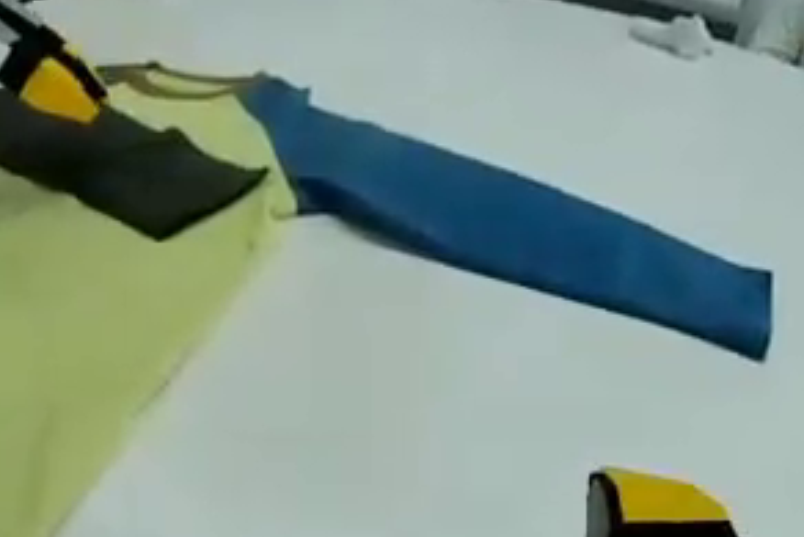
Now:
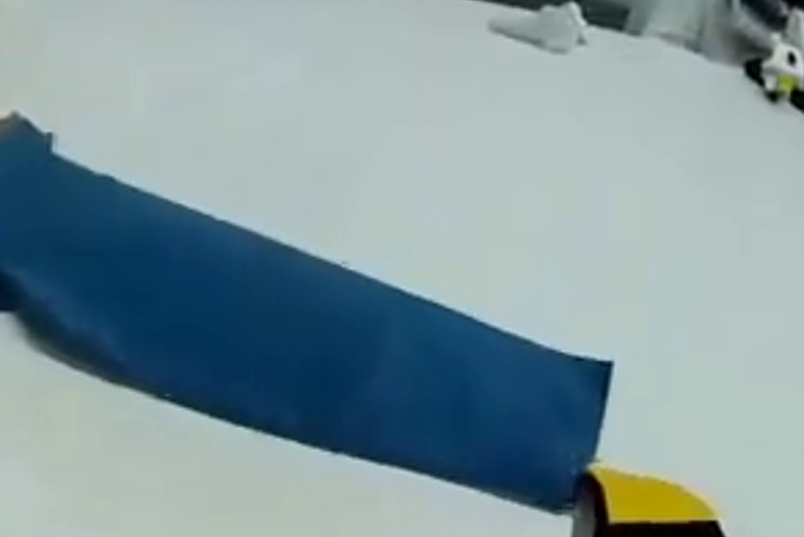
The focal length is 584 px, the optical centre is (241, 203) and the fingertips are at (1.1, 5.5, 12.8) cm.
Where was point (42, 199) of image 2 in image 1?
[320, 136]
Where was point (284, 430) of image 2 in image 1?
[574, 296]
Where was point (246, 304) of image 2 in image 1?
[521, 216]
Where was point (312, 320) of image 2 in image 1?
[571, 230]
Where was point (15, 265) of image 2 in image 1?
[338, 179]
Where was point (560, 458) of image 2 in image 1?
[749, 328]
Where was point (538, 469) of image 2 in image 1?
[737, 333]
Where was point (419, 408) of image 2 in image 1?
[655, 289]
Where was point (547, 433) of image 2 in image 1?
[737, 312]
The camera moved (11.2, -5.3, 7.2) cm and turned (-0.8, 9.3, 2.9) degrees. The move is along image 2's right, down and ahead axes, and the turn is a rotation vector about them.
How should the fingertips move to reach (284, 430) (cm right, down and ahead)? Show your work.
Same point in image 1: (574, 296)
Lens distortion: too large to triangulate
Depth ≈ 21.5 cm
Right of the camera ≈ 1.7 cm
Down from the camera ≈ 8.9 cm
From the fingertips = (right, down, depth) − fingertips = (1.7, 8.9, 21.5) − (1.1, 5.5, 12.8) = (0.6, 3.4, 8.7) cm
Is that point where the fingertips would close? no
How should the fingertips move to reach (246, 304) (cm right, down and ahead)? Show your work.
Same point in image 1: (521, 216)
Lens distortion: too large to triangulate
Depth ≈ 27.7 cm
Right of the camera = (x − centre x) × depth / focal length = (246 − 241) × 27.7 / 584 = 0.2 cm
Down from the camera = (y − centre y) × depth / focal length = (304 − 203) × 27.7 / 584 = 4.8 cm
From the fingertips = (right, down, depth) − fingertips = (0.2, 4.8, 27.7) − (1.1, 5.5, 12.8) = (-0.9, -0.7, 14.9) cm
Is that point where the fingertips would close? no
